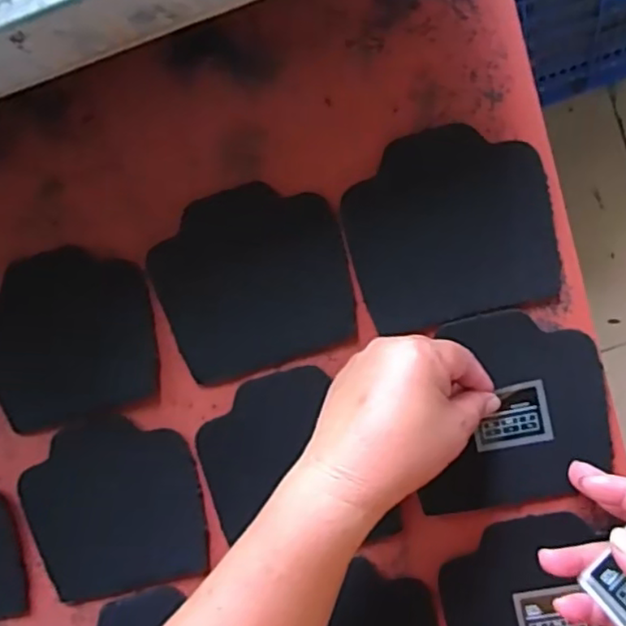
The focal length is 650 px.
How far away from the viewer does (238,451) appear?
461 millimetres

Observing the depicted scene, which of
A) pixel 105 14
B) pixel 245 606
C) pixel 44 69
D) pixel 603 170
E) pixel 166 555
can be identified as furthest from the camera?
pixel 603 170

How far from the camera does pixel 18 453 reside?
51.1 centimetres

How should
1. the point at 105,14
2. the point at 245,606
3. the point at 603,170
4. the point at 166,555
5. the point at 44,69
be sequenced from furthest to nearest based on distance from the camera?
the point at 603,170 > the point at 166,555 > the point at 44,69 > the point at 105,14 > the point at 245,606

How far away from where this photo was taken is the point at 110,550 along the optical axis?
19.02 inches

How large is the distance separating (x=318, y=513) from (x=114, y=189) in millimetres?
286

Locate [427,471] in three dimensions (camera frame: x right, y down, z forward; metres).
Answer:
(0.061, 0.083, 0.325)

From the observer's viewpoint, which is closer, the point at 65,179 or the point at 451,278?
the point at 451,278

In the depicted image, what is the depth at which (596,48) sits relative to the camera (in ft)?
3.42

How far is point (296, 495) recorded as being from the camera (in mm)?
328

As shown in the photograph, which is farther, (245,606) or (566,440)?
(566,440)

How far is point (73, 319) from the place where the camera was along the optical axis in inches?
19.65

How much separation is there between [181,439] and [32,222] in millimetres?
189

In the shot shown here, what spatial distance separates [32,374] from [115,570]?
15.2cm

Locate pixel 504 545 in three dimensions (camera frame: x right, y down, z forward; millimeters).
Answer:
(122, 147, 384)

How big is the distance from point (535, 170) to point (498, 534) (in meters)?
0.23

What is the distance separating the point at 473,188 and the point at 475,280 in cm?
5.8

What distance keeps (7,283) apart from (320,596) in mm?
332

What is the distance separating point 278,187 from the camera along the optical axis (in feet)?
1.48

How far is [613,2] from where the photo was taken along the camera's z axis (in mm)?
910

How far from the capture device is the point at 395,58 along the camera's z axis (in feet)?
1.41

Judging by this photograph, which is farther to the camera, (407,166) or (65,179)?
(65,179)

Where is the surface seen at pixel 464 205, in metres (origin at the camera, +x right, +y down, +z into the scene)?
(0.098, -0.067, 0.407)
